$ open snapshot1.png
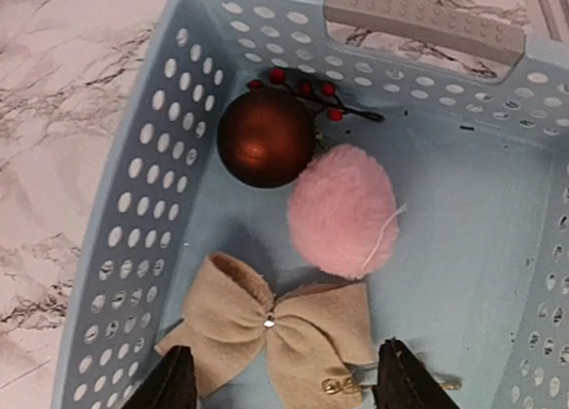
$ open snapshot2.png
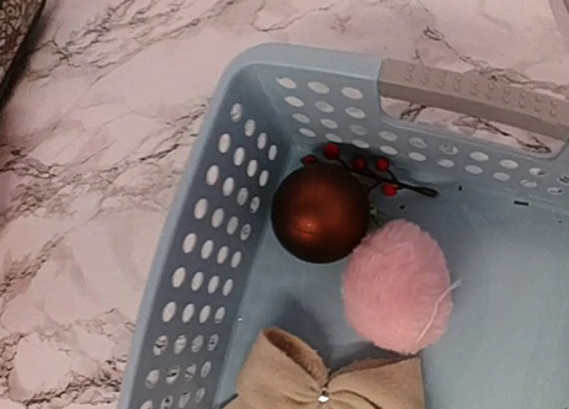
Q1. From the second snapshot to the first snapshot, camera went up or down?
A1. down

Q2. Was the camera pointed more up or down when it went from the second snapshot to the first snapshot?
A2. down

